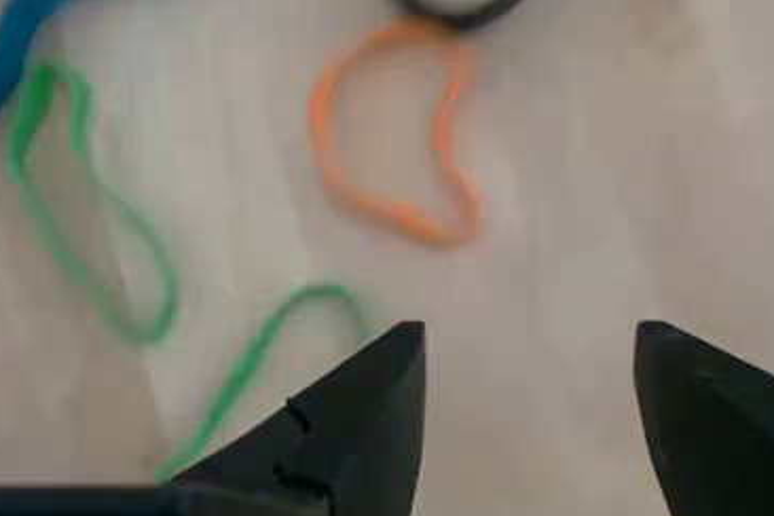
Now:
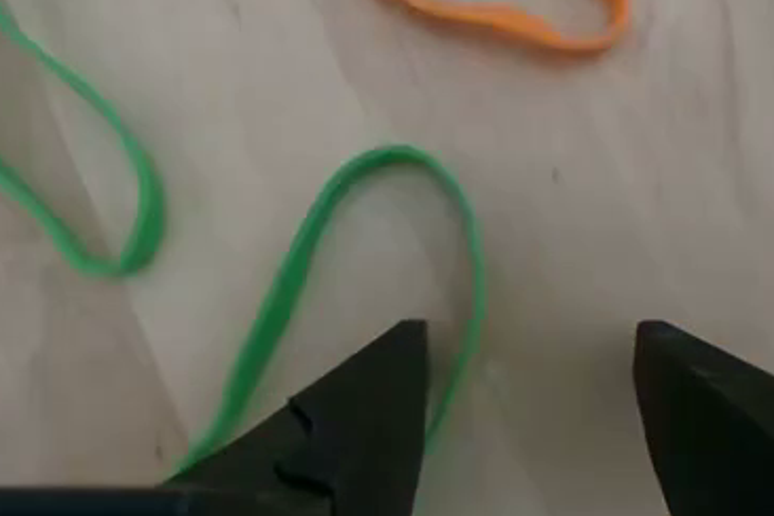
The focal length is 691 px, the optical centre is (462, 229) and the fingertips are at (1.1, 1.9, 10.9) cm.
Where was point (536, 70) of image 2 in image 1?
[421, 248]
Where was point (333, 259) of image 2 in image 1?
[280, 351]
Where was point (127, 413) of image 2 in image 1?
[129, 436]
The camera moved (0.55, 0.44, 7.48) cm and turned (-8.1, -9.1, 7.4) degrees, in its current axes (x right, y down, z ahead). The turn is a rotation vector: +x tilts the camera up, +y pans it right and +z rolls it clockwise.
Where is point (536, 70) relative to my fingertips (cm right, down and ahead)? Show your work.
Match in image 1: (421, 248)
Lens distortion: small
With the camera's turn undone = (421, 248) rotated by (8.1, 9.1, -7.4) degrees = (527, 148)
Parallax in y = 148 - 70 = 78 px
Pixels from centre = 148 - 229 = -81 px
Depth = (focal length * move down - pixels from centre * move ahead) / parallax = (691 * 0.44 - (-81) * 7.48) / 78 = (304.04 - (-605.88)) / 78 = 909.92 / 78 = 11.7 cm
Right of the camera = (x - centre x) * depth / focal length = (536 - 462) * 11.7 / 691 = 1.3 cm
Down from the camera = (y - centre y) * depth / focal length = (70 - 229) * 11.7 / 691 = -2.7 cm
From the fingertips = (right, down, depth) - fingertips = (1.3, -2.7, 11.7) - (1.1, 1.9, 10.9) = (0.2, -4.6, 0.8) cm
Is that point where the fingertips would close? no
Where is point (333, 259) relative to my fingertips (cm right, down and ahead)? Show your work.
Match in image 1: (280, 351)
Lens distortion: small
With the camera's turn undone = (280, 351) rotated by (8.1, 9.1, -7.4) degrees = (406, 265)
Parallax in x = 406 - 333 = 73 px
Pixels from centre = 406 - 462 = -56 px
Depth = (focal length * move right - pixels from centre * move ahead) / parallax = (691 * 0.55 - (-56) * 7.48) / 73 = (380.05 - (-418.88)) / 73 = 798.93 / 73 = 10.9 cm
Right of the camera = (x - centre x) * depth / focal length = (333 - 462) * 10.9 / 691 = -2.0 cm
Down from the camera = (y - centre y) * depth / focal length = (259 - 229) * 10.9 / 691 = 0.5 cm
From the fingertips = (right, down, depth) - fingertips = (-2.0, 0.5, 10.9) - (1.1, 1.9, 10.9) = (-3.1, -1.4, 0.0) cm
Is that point where the fingertips would close? maybe
